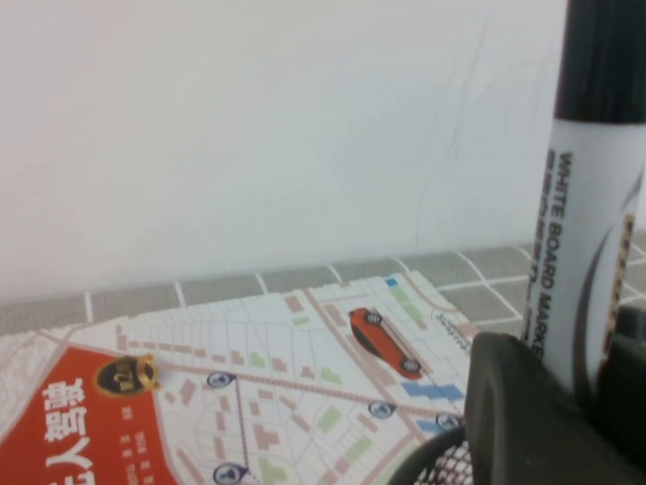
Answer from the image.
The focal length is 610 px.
Quick one: depth of pixel <114, 129>? No need to be exact. Use a full sentence.
Answer:
Pixel <114, 129> is at a depth of 0.32 meters.
Quick one: depth of the pen at pixel <595, 244>? No need to be exact. Use a full sentence.
Answer:
The pen at pixel <595, 244> is at a depth of 0.09 meters.
Quick one: depth of pixel <145, 320>? No need to be exact. Use a full sentence.
Answer:
Pixel <145, 320> is at a depth of 0.32 meters.
Quick one: depth of pixel <129, 306>? No need to be exact. Use a full sentence.
Answer:
Pixel <129, 306> is at a depth of 0.36 meters.
Quick one: depth of pixel <396, 293>? No need to be exact. Use a full sentence.
Answer:
Pixel <396, 293> is at a depth of 0.37 meters.
